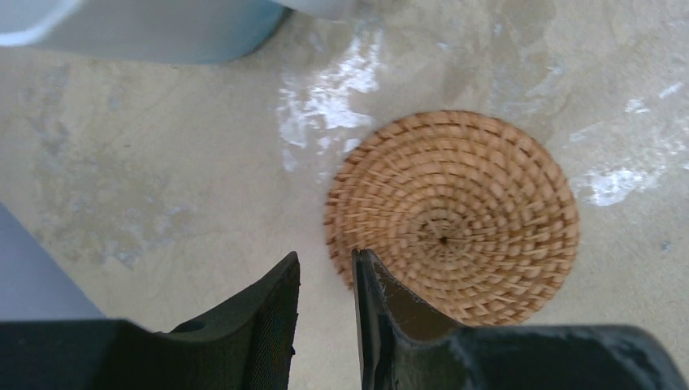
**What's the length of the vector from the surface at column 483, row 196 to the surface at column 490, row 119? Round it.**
around 3 centimeters

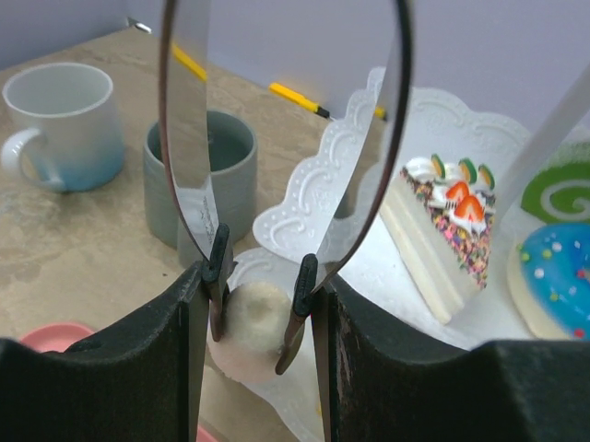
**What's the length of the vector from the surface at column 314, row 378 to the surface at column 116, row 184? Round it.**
around 26 centimeters

